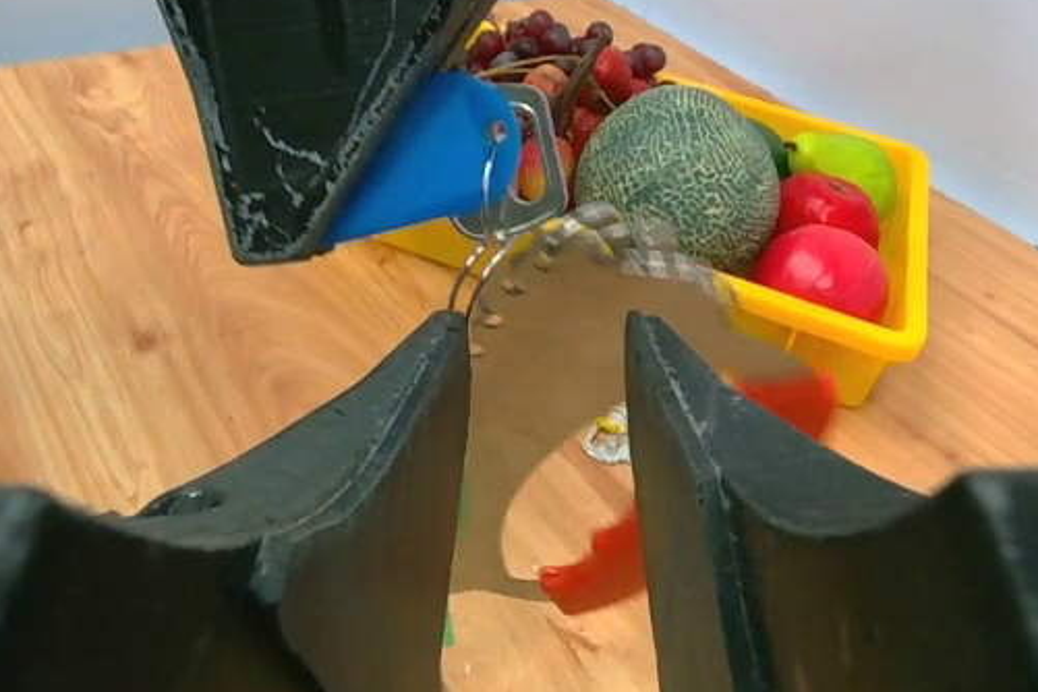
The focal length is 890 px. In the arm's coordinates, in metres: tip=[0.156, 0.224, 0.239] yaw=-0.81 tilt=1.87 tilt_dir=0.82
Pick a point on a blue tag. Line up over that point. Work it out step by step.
Blue tag: pixel (419, 183)
Going straight down, the gripper lands at: (519, 336)
Offset right in the image ≈ -0.020 m
Offset up in the image ≈ 0.005 m
Image right, in the arm's axes = (cos(yaw), sin(yaw)) = (cos(-0.81), sin(-0.81)) = (0.689, -0.724)
Image up, in the arm's axes = (-sin(yaw), cos(yaw)) = (0.724, 0.689)
Move = offset right * image right + offset up * image up = -0.020 * (0.689, -0.724) + 0.005 * (0.724, 0.689) = (-0.010, 0.018) m
Target = tip + move = (0.156, 0.224) + (-0.010, 0.018) = (0.146, 0.242) m
Distance to move = sqrt((-0.010)^2 + 0.018^2) = 0.021 m
Lined up before moving (within 0.02 m)? 0.021 >= 0.02, so no
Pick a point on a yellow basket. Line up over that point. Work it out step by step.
Yellow basket: pixel (846, 347)
Going straight down, the gripper lands at: (519, 336)
Offset right in the image ≈ 0.182 m
Offset up in the image ≈ 0.235 m
Image right, in the arm's axes = (cos(yaw), sin(yaw)) = (cos(-0.81), sin(-0.81)) = (0.689, -0.724)
Image up, in the arm's axes = (-sin(yaw), cos(yaw)) = (0.724, 0.689)
Move = offset right * image right + offset up * image up = 0.182 * (0.689, -0.724) + 0.235 * (0.724, 0.689) = (0.296, 0.030) m
Target = tip + move = (0.156, 0.224) + (0.296, 0.030) = (0.452, 0.254) m
Distance to move = sqrt(0.296^2 + 0.030^2) = 0.298 m
Lined up before moving (within 0.02 m)? 0.298 >= 0.02, so no
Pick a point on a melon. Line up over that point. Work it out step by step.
Melon: pixel (676, 166)
Going straight down, the gripper lands at: (519, 336)
Offset right in the image ≈ 0.087 m
Offset up in the image ≈ 0.303 m
Image right, in the arm's axes = (cos(yaw), sin(yaw)) = (cos(-0.81), sin(-0.81)) = (0.689, -0.724)
Image up, in the arm's axes = (-sin(yaw), cos(yaw)) = (0.724, 0.689)
Move = offset right * image right + offset up * image up = 0.087 * (0.689, -0.724) + 0.303 * (0.724, 0.689) = (0.279, 0.146) m
Target = tip + move = (0.156, 0.224) + (0.279, 0.146) = (0.435, 0.370) m
Distance to move = sqrt(0.279^2 + 0.146^2) = 0.315 m
Lined up before moving (within 0.02 m)? 0.315 >= 0.02, so no
